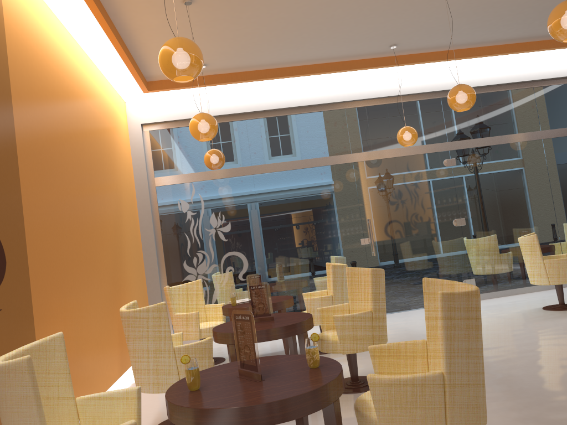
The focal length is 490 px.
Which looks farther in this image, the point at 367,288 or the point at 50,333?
the point at 367,288

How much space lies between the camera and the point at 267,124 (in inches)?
313

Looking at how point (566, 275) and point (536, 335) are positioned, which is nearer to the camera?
point (536, 335)

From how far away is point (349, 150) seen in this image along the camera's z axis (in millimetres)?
8013

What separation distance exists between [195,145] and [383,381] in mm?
6237

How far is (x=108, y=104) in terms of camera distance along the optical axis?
6.61 metres

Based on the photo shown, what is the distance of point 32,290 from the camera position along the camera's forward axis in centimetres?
357

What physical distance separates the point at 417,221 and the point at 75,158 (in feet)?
17.4

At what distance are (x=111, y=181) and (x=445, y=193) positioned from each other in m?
5.20

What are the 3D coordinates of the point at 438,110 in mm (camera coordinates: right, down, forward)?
(2588, -1703, 8183)

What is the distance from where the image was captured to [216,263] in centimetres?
770

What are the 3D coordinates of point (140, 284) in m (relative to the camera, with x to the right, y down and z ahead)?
(-2.07, 1.04, 7.10)

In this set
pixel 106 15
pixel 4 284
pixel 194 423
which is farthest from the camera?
pixel 106 15

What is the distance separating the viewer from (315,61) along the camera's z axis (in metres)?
7.41

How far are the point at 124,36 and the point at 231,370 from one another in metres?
4.59

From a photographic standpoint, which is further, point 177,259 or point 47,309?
point 177,259

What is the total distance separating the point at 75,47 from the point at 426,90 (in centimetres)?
539

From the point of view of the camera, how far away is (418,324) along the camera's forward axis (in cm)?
672

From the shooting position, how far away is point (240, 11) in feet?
18.3

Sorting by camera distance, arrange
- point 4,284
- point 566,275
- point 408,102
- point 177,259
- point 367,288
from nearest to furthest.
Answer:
point 4,284 < point 367,288 < point 566,275 < point 177,259 < point 408,102

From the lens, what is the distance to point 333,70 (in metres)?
7.55

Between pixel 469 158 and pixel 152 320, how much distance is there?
6328mm

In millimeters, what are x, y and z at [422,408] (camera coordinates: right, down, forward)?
(595, 842, 2105)
